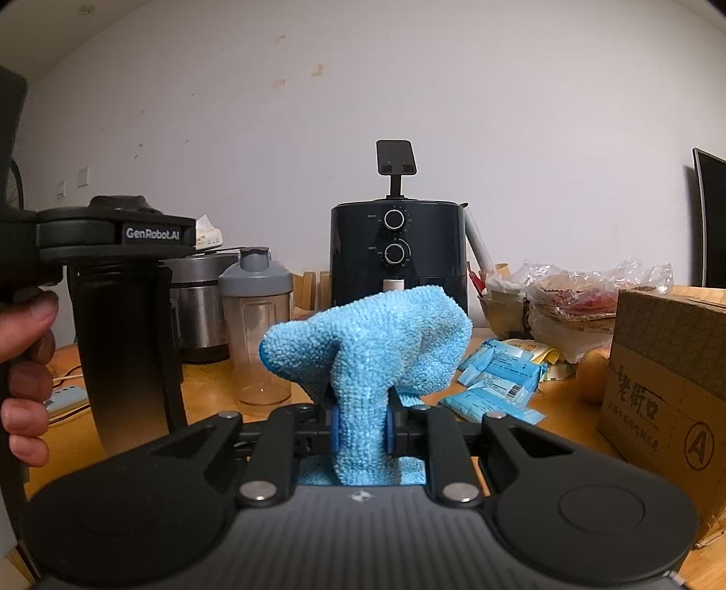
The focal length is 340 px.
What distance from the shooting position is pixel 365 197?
3.261ft

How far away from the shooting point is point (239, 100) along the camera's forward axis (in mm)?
1013

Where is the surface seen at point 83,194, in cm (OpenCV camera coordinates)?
(-128.6, -47.9, 115.4)

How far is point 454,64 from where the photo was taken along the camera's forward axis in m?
0.899

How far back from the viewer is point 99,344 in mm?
160

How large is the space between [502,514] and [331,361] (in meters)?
0.070

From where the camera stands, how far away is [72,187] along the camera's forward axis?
45.76 inches

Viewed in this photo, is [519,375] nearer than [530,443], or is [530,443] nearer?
[530,443]

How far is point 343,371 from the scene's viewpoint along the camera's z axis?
101mm

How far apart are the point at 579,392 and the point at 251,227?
3.258 feet

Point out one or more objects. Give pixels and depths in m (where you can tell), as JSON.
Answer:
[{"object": "cardboard box", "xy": [672, 393]}, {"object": "dark air fryer", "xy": [398, 253], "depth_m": 0.551}, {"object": "clear shaker bottle", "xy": [258, 329]}, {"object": "light blue cloth", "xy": [374, 337], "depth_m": 0.103}, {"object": "tall black bottle", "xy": [124, 346], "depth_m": 0.167}]

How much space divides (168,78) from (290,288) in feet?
4.264

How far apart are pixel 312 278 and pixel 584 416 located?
801mm

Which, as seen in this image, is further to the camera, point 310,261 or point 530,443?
point 310,261

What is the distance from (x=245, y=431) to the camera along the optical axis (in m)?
0.081

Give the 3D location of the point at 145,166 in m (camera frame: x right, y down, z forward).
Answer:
(-0.847, -0.514, 1.090)

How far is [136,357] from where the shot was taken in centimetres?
17.2

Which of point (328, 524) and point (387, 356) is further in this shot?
point (387, 356)
